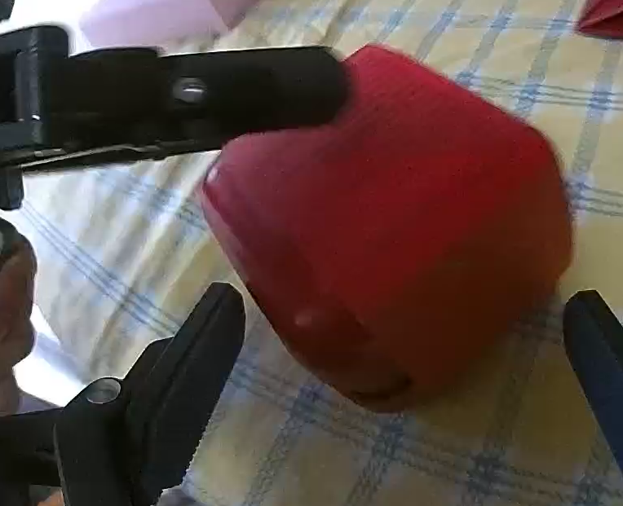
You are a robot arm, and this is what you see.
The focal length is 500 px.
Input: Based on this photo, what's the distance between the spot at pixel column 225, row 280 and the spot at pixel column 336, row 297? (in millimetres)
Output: I'd say 105 millimetres.
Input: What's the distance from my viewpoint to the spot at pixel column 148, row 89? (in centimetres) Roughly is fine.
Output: It's about 9 centimetres away.
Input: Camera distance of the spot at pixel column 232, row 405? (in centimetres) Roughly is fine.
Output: I'd estimate 16 centimetres.
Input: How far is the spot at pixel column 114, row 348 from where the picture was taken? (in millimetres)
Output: It's roughly 198 millimetres from the lens.
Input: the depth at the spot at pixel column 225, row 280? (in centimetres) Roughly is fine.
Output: Its depth is about 19 centimetres.
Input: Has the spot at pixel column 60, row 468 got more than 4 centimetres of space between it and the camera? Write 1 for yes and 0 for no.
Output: 1
